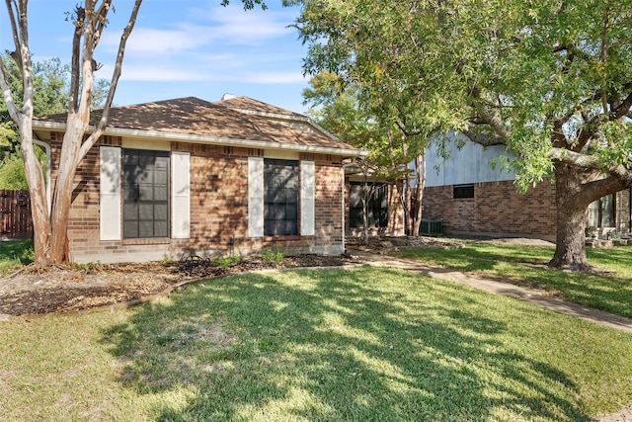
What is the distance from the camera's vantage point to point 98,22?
7660mm

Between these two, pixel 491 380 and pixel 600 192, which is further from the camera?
pixel 600 192

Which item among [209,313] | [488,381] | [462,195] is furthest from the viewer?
[462,195]

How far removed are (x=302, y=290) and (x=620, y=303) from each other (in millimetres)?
5330

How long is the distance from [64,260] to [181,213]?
8.07ft

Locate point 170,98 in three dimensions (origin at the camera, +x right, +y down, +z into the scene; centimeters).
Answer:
(-440, -340, 1171)

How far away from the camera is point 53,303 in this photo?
5.39 m

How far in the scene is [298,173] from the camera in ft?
34.5

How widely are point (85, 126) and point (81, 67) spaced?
141cm

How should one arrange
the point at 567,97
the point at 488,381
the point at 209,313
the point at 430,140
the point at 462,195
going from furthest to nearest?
the point at 462,195
the point at 430,140
the point at 567,97
the point at 209,313
the point at 488,381

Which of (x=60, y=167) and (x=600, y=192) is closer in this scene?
(x=60, y=167)

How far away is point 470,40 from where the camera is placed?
6312 millimetres

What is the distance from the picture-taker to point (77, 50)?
7.74 meters

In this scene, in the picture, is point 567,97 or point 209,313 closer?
point 209,313

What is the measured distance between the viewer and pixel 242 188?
974 cm

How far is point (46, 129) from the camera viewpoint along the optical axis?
26.3 ft

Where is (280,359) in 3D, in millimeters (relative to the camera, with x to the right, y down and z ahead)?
(-345, 1460, 3824)

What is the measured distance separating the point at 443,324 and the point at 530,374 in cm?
144

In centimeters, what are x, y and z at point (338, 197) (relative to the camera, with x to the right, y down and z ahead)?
(64, -40, 1109)

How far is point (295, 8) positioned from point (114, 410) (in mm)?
10293

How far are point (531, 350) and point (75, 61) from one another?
30.0 feet

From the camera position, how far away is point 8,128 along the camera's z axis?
85.6 feet

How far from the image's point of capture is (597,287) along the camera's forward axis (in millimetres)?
7770
